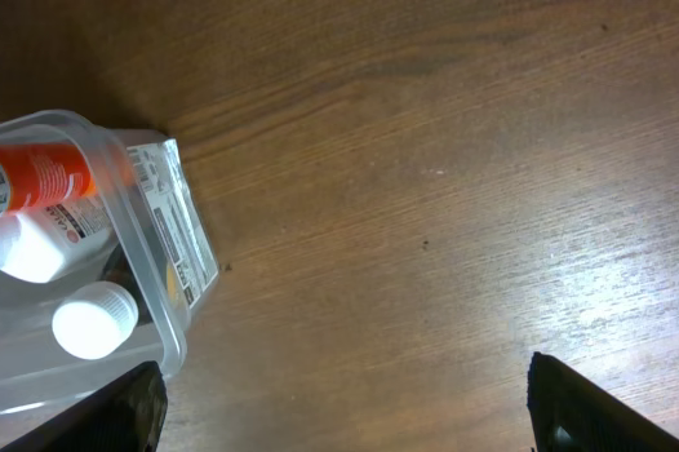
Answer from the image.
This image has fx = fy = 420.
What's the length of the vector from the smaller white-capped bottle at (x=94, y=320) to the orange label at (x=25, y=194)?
That's roughly 5.8 cm.
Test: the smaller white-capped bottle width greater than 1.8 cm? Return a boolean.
True
